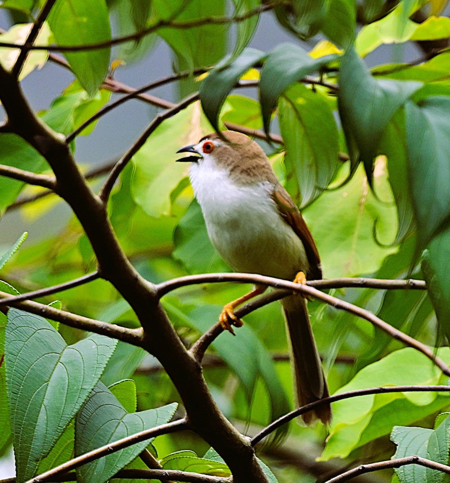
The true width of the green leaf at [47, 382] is 0.045 metres.
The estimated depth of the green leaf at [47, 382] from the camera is 0.485 metres.
